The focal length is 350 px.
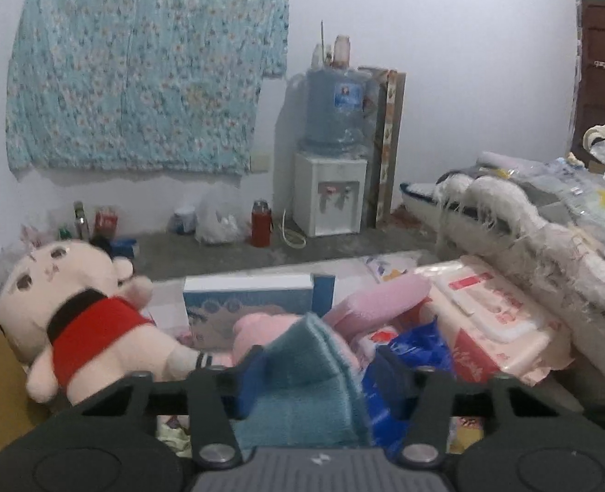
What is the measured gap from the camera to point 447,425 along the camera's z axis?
62mm

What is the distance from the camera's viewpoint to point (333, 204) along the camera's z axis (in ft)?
5.158

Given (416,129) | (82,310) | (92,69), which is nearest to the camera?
(82,310)

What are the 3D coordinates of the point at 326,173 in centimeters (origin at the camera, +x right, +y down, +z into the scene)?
(10.3, -31.7, 148.7)

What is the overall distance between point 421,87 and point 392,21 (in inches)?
15.18

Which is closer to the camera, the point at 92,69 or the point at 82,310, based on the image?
the point at 82,310

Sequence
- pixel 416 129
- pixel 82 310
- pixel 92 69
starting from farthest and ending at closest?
1. pixel 416 129
2. pixel 92 69
3. pixel 82 310

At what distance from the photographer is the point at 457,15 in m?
1.466

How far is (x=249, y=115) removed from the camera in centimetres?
151.7

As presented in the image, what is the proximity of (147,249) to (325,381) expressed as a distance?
157.7cm

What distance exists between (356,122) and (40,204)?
1614 mm

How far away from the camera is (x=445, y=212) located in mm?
447

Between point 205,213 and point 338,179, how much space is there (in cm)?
64.3

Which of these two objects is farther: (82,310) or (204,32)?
(204,32)

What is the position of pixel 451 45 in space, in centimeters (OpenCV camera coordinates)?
(79.8, -111.9, 154.1)

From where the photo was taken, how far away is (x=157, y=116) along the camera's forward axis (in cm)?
139.7

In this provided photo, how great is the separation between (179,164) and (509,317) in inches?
60.46

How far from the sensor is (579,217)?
328 millimetres

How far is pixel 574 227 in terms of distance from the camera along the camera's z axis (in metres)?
0.301

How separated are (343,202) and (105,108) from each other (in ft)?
3.933

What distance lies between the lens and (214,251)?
4.951 ft

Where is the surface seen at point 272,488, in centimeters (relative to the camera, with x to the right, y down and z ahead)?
(-0.5, 3.9, 4.6)
